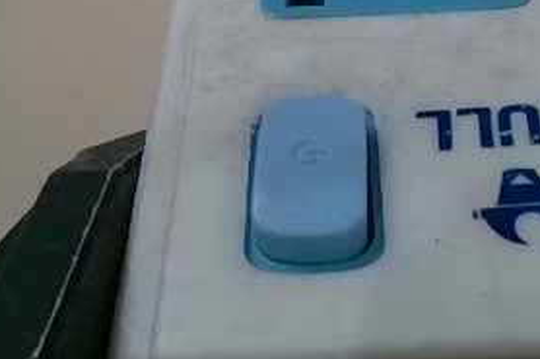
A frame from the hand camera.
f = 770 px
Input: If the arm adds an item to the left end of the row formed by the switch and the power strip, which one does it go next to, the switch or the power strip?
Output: the switch
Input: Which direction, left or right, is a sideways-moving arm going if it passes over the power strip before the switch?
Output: left
